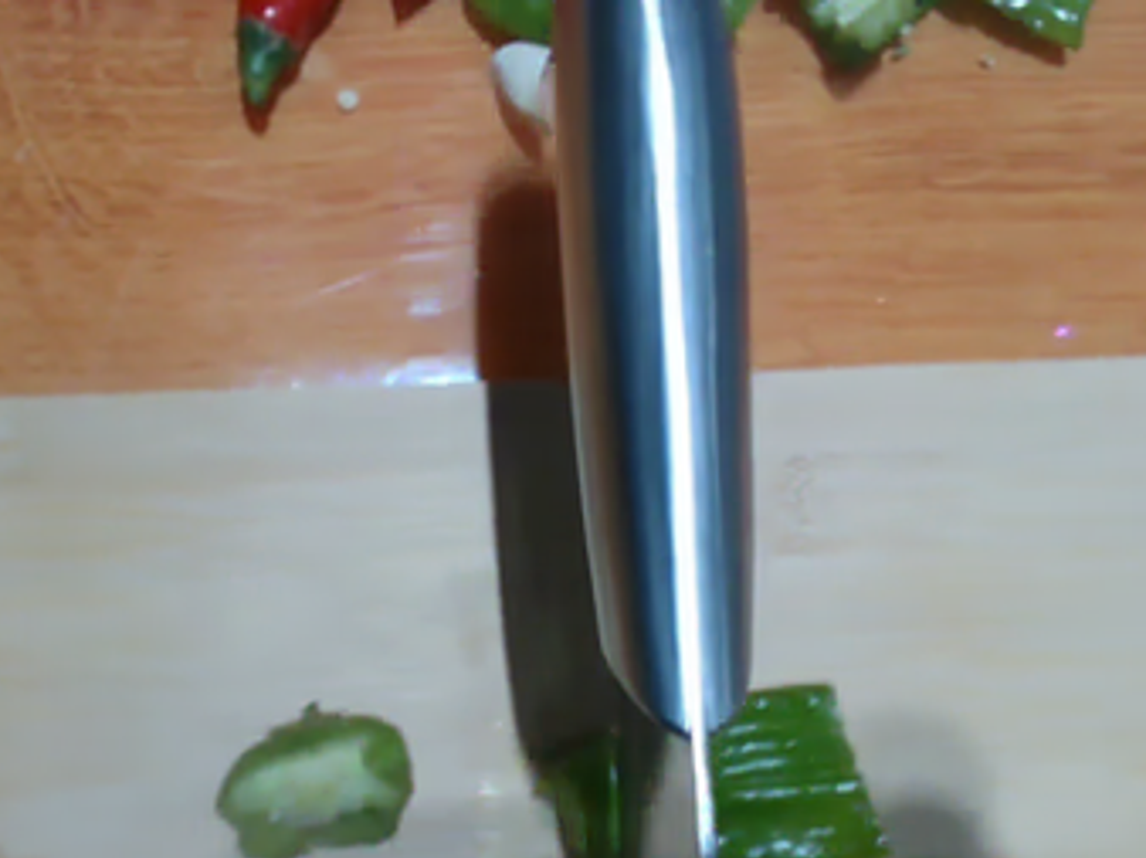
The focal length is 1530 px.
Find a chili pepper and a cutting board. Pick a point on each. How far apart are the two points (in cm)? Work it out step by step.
Chili pepper: pixel (313, 791), depth ≈ 28.7 cm
Cutting board: pixel (1120, 564), depth ≈ 29.6 cm
Difference in the image plane ≈ 16.0 cm
Depth difference = 29.6 - 28.7 = 0.9 cm
Total distance = √(difference in the image plane² + depth difference²) = √(16.0² + 0.9²) = 16.0 cm
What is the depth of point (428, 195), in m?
0.312
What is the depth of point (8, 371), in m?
0.308
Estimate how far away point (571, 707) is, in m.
0.290
